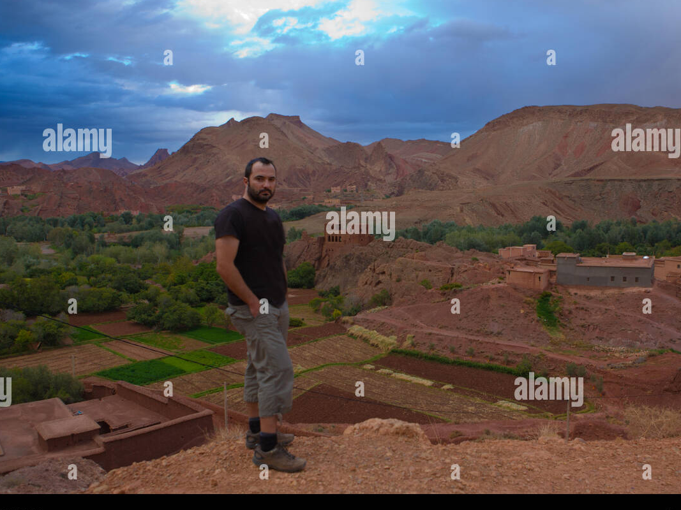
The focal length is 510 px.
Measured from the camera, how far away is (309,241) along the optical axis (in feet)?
165

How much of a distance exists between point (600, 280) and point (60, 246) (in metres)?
65.0

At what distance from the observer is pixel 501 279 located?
104 ft

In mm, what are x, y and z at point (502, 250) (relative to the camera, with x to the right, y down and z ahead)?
(13305, -339, 41470)

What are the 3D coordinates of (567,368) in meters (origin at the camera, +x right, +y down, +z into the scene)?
(9.64, 4.80, 21.35)

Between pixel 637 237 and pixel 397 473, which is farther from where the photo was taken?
pixel 637 237

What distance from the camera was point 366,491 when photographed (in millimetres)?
4042

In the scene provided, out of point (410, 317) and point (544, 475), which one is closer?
point (544, 475)

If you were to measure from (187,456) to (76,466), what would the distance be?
3.73 meters

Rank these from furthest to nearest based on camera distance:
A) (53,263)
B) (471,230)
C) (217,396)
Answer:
(471,230)
(53,263)
(217,396)

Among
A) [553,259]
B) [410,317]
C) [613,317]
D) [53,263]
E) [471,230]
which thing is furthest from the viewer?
[471,230]

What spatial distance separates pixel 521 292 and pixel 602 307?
419cm

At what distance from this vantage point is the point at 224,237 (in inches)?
158

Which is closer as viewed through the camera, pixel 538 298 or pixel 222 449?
pixel 222 449

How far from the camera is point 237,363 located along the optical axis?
27.0 m

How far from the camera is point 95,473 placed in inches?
310

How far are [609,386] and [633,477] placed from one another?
16914 millimetres

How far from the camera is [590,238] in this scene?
179ft

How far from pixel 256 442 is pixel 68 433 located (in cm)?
825

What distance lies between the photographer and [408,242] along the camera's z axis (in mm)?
43300

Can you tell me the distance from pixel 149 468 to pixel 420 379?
63.1ft

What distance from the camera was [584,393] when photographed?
19.7 m

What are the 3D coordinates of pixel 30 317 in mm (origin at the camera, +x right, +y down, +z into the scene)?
(-19822, 4024, 33609)
